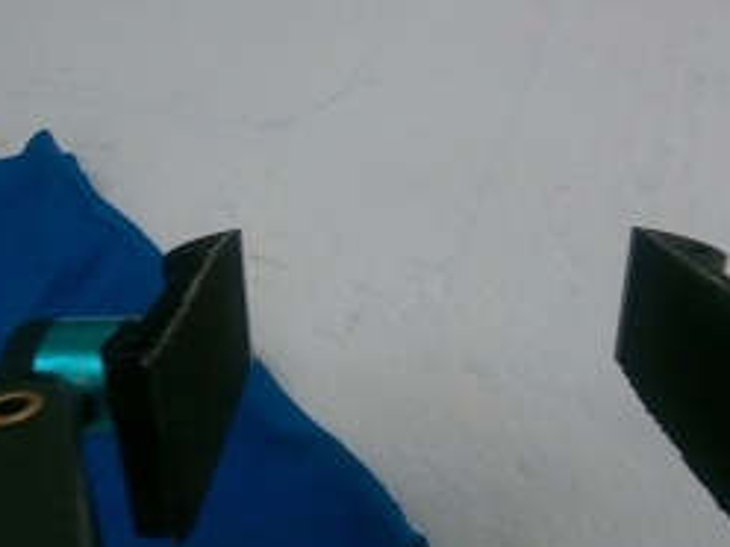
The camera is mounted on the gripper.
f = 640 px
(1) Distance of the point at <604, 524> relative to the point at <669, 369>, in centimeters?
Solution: Approx. 6.7 centimeters.
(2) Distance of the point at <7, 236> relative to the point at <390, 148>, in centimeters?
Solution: Approx. 14.2 centimeters.
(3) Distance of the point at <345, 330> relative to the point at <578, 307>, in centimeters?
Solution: Approx. 6.8 centimeters.
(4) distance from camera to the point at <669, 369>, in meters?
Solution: Approx. 0.095 meters.
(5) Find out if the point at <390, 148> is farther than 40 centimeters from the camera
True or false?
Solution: False.
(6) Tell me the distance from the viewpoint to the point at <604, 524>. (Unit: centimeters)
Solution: Approx. 14.5 centimeters.
